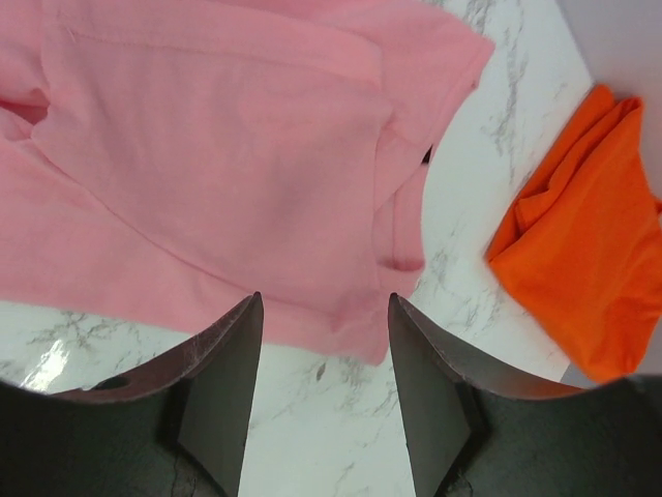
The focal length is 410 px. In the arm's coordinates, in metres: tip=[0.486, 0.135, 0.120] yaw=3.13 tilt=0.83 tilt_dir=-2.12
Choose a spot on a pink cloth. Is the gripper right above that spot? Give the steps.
Pink cloth: at (223, 150)
Spot straight below the gripper: (239, 257)
Offset right in the picture ~ -0.007 m
Offset up in the picture ~ 0.061 m
Picture right, in the arm's axes = (cos(yaw), sin(yaw)) = (cos(3.13), sin(3.13)) = (-1.000, 0.012)
Picture up, in the arm's axes = (-sin(yaw), cos(yaw)) = (-0.012, -1.000)
Move = offset right * picture right + offset up * picture up = -0.007 * (-1.000, 0.012) + 0.061 * (-0.012, -1.000) = (0.006, -0.061) m
New position = tip + move = (0.486, 0.135) + (0.006, -0.061) = (0.492, 0.074) m
Length of the move = sqrt(0.006**2 + (-0.061)**2) = 0.061 m
Lined up (within 0.02 m)? 0.061 >= 0.02, so no
